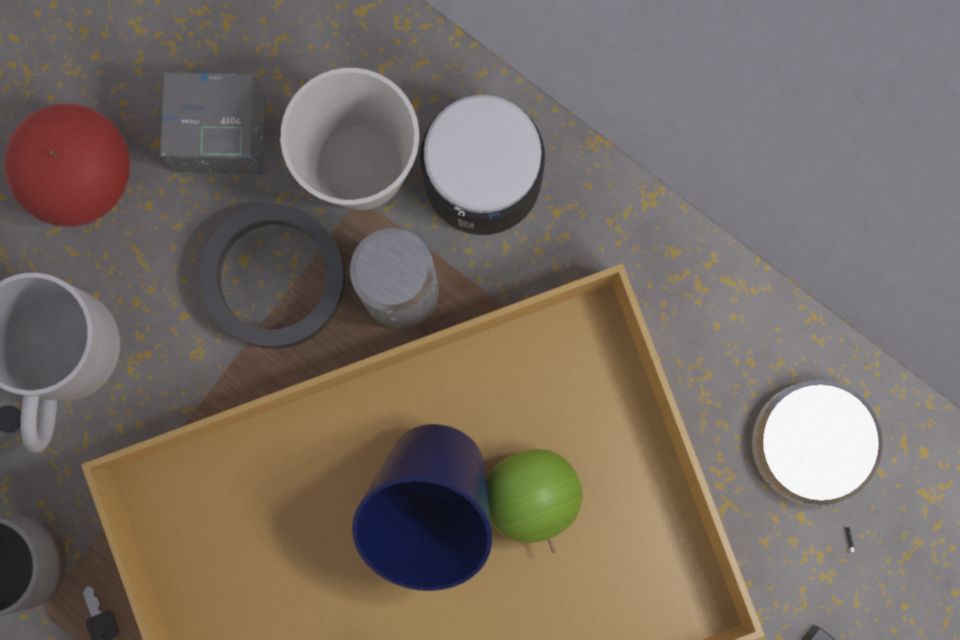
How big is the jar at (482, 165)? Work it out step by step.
True span ≈ 8.0 cm
Edge pixels: (421, 165), (544, 165)
Apparent span = 544 − 421 = 123 px
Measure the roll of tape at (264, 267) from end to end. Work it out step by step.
True span ≈ 10.1 cm
Edge pixels: (221, 224), (324, 327)
Apparent span = √((324 − 221)² + (327 − 224)²) = 146 px
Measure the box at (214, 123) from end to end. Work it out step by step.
True span ≈ 7.2 cm
Edge pixels: (161, 122), (263, 124)
Apparent span = √((263 − 161)² + (124 − 122)²) = 102 px
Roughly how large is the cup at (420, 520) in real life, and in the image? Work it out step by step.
True span ≈ 10.7 cm
Edge pixels: (410, 429), (428, 590)
Apparent span = √((428 − 410)² + (590 − 429)²) = 162 px
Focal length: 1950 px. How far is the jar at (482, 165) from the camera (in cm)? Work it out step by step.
Depth = focal length × true span / apparent span = 1950 × 8.0 / 123 = 126.8 cm
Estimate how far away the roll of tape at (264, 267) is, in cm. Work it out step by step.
Depth = focal length × true span / apparent span = 1950 × 10.1 / 146 = 134.9 cm
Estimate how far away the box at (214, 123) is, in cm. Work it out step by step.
Depth = focal length × true span / apparent span = 1950 × 7.2 / 102 = 137.6 cm
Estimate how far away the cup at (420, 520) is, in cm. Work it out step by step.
Depth = focal length × true span / apparent span = 1950 × 10.7 / 162 = 128.8 cm
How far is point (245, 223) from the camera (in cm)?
134.3
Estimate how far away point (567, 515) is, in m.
1.29
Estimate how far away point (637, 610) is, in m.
1.34
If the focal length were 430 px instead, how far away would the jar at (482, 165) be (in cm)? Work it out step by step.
Depth = focal length × true span / apparent span = 430 × 8.0 / 123 = 28.0 cm
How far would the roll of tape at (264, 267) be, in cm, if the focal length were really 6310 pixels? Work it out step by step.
Depth = focal length × true span / apparent span = 6310 × 10.1 / 146 = 436.5 cm
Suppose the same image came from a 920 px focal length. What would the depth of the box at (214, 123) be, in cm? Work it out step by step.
Depth = focal length × true span / apparent span = 920 × 7.2 / 102 = 64.9 cm
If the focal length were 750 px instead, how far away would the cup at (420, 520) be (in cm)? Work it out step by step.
Depth = focal length × true span / apparent span = 750 × 10.7 / 162 = 49.5 cm
